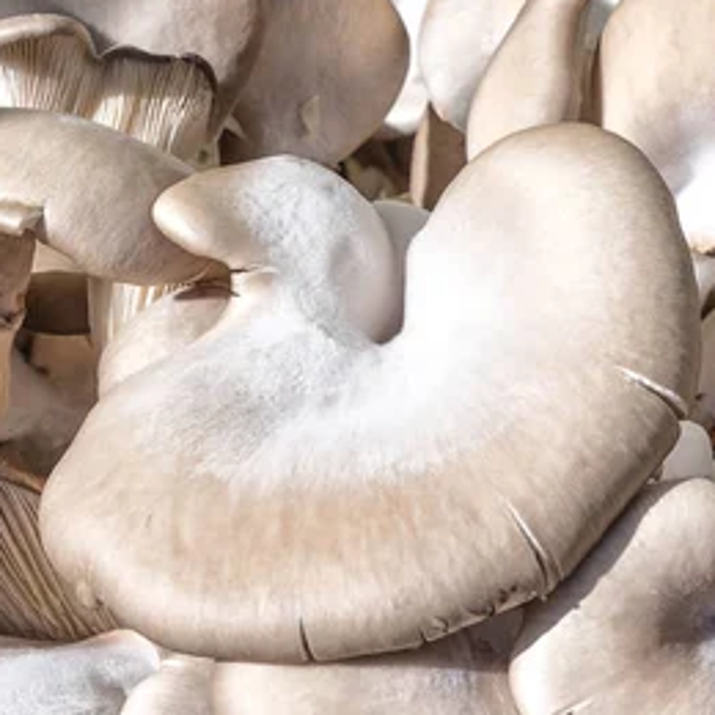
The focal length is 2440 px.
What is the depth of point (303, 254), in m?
0.358
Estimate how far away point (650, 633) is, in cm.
34.3
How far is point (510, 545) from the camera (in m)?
0.330
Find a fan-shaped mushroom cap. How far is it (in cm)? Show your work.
Location: (394, 408)
Edges: (70, 578), (680, 237)
Span in the image = √((680 - 70)² + (578 - 237)²) = 699 px
Actual span ≈ 9.8 cm
Depth = focal length · actual span / span in the image = 2440 · 9.8 / 699 = 34.2 cm
